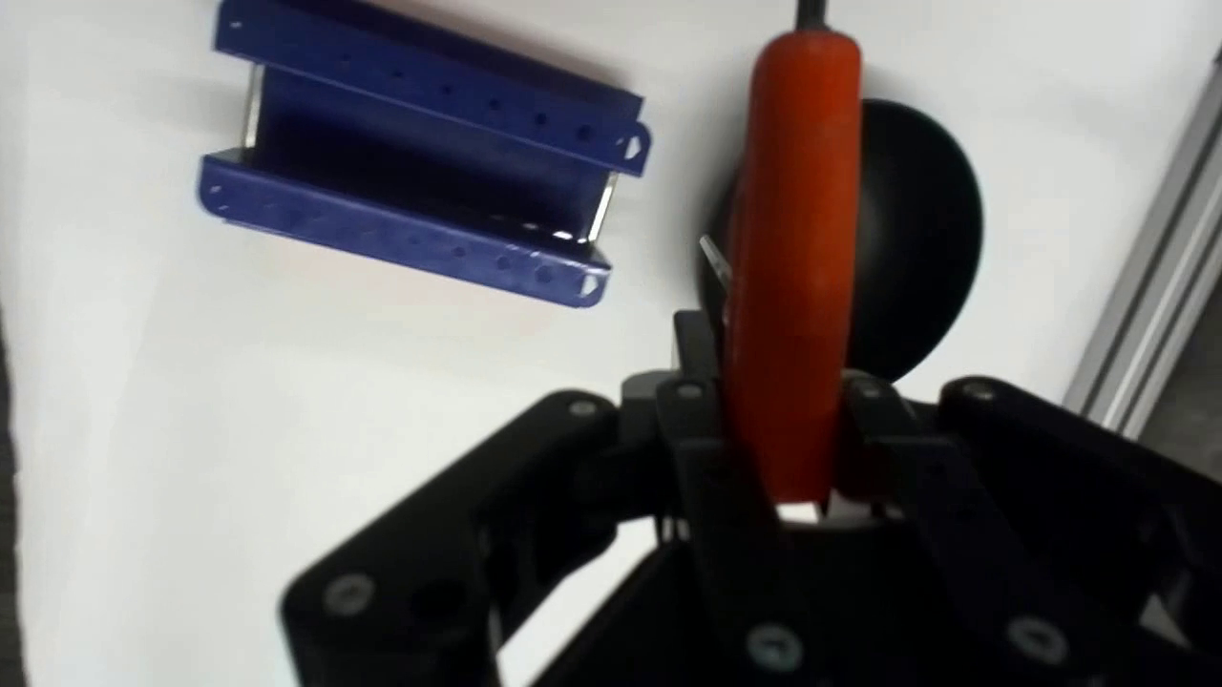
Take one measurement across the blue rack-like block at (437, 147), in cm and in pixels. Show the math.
Real span ≈ 19.1 cm
Endpoints: (252, 102), (609, 190)
Span in pixels = sqrt((609 - 252)^2 + (190 - 102)^2) = 368 px
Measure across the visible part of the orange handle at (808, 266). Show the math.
Real span ≈ 2.1 cm
Endpoints: (732, 261), (852, 269)
Span in pixels = sqrt((852 - 732)^2 + (269 - 261)^2) = 120 px
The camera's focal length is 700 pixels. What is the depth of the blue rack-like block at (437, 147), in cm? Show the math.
Distance from the camera = focal length * real span / span in pixels = 700 * 19.1 / 368 = 36.3 cm
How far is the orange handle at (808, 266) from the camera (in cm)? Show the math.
Distance from the camera = focal length * real span / span in pixels = 700 * 2.1 / 120 = 12.2 cm
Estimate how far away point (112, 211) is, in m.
0.389
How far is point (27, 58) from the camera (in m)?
0.357
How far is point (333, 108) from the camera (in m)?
0.363
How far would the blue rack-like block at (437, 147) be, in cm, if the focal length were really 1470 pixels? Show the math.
Distance from the camera = focal length * real span / span in pixels = 1470 * 19.1 / 368 = 76.3 cm
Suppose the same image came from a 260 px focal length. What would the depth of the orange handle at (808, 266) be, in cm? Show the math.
Distance from the camera = focal length * real span / span in pixels = 260 * 2.1 / 120 = 4.5 cm
